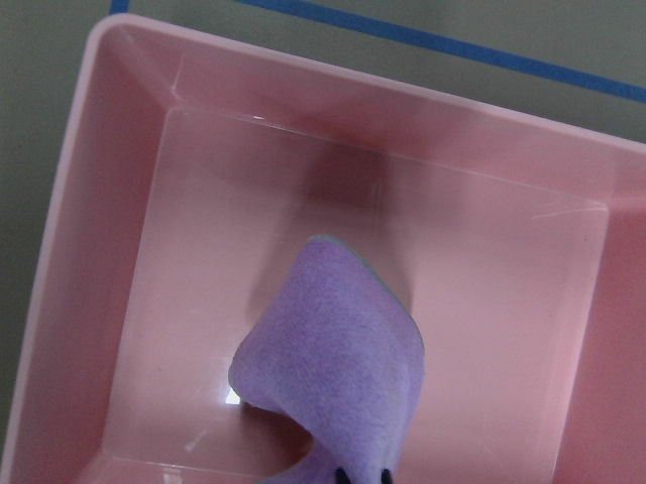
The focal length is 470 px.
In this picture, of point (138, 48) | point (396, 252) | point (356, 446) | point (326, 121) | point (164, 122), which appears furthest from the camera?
point (396, 252)

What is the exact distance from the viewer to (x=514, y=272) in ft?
1.019

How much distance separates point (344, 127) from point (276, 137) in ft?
0.159

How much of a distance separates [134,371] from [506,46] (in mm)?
314

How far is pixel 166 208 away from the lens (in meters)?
0.282

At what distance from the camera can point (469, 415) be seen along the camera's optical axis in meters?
0.311

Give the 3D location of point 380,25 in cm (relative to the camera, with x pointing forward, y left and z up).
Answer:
(29.6, -3.5, 13.6)

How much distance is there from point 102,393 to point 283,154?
17.7cm

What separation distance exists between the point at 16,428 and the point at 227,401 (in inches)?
4.81

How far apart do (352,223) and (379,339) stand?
0.116 metres

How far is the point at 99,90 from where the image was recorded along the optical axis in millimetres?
199

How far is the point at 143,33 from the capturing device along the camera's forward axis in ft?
0.612

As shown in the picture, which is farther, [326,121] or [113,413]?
[113,413]

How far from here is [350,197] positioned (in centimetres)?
29.5

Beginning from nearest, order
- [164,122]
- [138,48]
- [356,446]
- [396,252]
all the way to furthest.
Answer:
[356,446] → [138,48] → [164,122] → [396,252]

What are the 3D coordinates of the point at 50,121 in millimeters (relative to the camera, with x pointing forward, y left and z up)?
(274, 161, 70)

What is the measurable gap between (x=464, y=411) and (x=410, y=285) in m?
0.093

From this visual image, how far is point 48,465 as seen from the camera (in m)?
0.223

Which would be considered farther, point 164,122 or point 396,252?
point 396,252

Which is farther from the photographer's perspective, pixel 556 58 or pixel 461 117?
pixel 556 58

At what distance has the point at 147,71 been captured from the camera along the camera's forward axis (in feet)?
0.746

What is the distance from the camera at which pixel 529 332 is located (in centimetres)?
31.4

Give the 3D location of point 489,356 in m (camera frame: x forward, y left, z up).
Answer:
(0.311, -0.110, -0.077)
